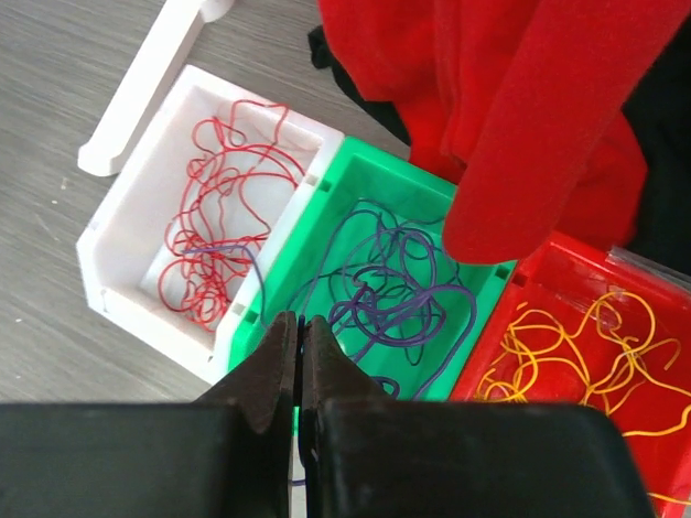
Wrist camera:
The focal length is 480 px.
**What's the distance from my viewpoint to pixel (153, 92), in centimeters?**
Maybe 37.5cm.

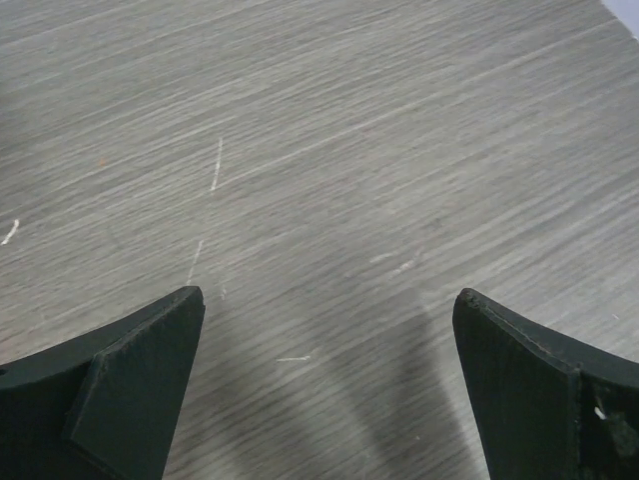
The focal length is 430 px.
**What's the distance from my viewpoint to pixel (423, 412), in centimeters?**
Maybe 16.0cm.

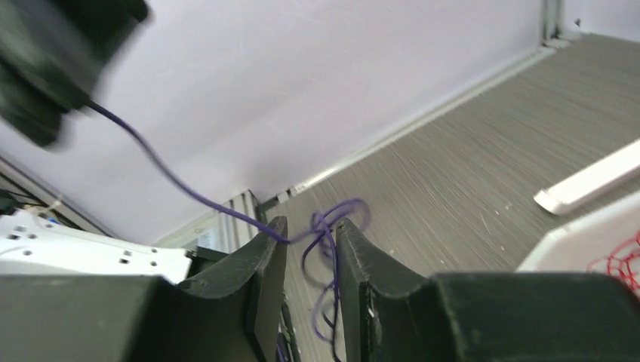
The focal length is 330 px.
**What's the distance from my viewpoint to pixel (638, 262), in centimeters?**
Maybe 32.3cm.

